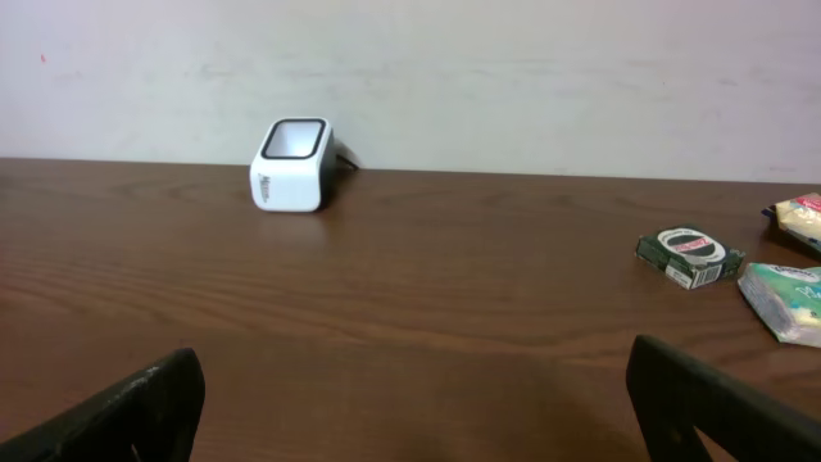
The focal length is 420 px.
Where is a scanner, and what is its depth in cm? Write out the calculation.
Location: (294, 163)
Endpoints: (250, 164), (335, 164)
Span in the image = 335 - 250 = 85 px
Physical span ~ 10.7 cm
Distance = focal length * physical span / span in the image = 420 * 10.7 / 85 = 52.9 cm
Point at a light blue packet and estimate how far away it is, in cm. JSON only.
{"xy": [789, 299], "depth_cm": 31.9}
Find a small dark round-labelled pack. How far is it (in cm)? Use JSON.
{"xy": [689, 257], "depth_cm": 38.2}
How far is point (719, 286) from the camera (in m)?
0.38
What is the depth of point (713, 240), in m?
0.40
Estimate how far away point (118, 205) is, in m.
0.56
